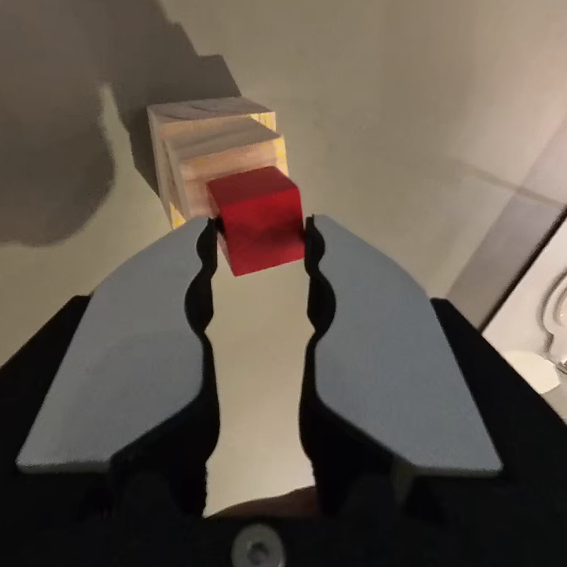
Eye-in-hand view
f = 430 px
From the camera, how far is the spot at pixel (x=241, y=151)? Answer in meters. 0.144 meters
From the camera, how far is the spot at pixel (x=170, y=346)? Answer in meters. 0.081 meters
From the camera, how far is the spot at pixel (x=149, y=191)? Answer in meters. 0.231 meters
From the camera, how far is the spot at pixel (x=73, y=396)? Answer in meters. 0.071 meters
